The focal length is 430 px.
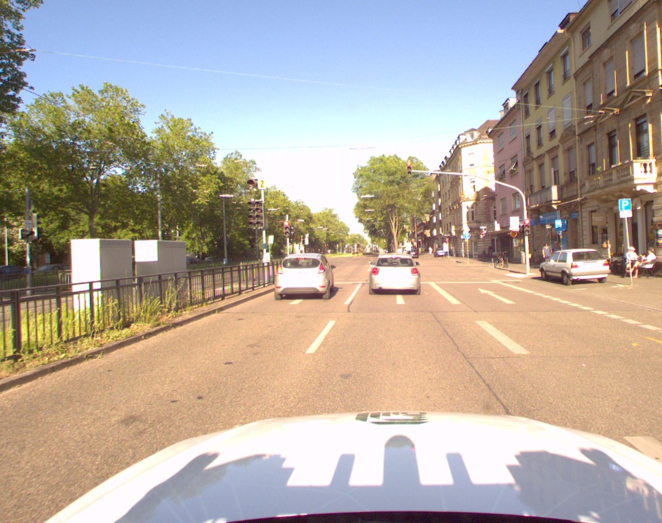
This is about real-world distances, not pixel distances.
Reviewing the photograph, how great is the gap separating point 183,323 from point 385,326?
420 centimetres

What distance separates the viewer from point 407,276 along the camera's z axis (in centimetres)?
1435

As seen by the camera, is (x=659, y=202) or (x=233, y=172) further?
(x=233, y=172)

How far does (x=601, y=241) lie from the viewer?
21504 millimetres

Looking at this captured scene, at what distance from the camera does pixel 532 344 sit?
21.9 ft

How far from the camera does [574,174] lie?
81.7 feet

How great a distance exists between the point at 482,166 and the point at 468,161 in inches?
97.1

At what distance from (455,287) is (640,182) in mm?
8694

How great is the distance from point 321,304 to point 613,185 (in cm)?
1477

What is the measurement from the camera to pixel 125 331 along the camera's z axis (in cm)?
785

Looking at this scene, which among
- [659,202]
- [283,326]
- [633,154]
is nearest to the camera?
[283,326]

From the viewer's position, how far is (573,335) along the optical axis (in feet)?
24.0

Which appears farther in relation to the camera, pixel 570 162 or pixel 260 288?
pixel 570 162

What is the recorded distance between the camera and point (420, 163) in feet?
239

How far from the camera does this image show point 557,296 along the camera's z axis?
13402 millimetres

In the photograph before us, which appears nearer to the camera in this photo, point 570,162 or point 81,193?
point 570,162

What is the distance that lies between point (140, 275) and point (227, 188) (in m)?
55.4

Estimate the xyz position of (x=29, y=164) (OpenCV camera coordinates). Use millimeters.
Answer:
(-23868, -7747, 38157)

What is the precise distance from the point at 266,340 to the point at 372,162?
7117 cm

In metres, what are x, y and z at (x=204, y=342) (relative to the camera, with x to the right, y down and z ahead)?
(-2.05, 1.34, 7.65)

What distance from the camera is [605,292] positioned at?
45.0 feet

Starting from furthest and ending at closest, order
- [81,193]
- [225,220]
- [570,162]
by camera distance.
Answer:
[225,220] > [81,193] > [570,162]

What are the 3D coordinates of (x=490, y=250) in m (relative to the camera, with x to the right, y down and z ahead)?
(18.18, -1.16, 47.44)
